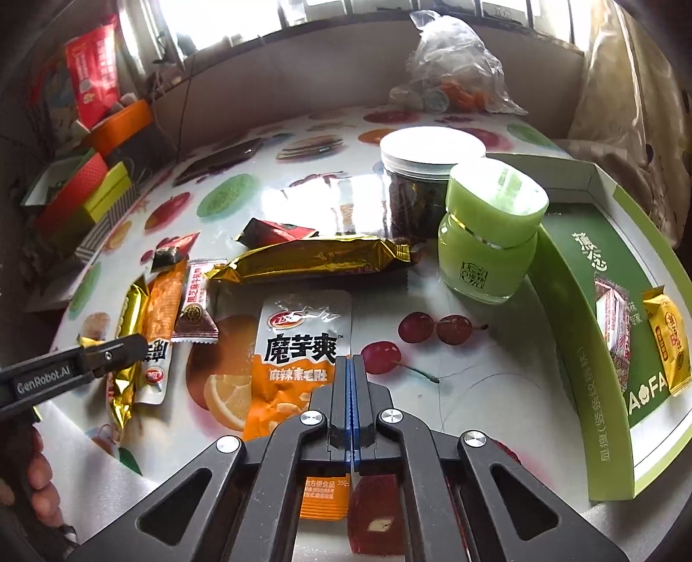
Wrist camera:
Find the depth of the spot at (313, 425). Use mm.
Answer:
I'd say 74 mm.
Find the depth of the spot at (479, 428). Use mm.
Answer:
I'd say 99 mm.
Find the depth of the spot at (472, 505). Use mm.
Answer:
I'd say 44 mm.
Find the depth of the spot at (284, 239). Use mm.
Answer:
I'd say 175 mm.
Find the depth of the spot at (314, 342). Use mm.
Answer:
I'd say 141 mm.
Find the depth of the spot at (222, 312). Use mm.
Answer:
I'd say 167 mm.
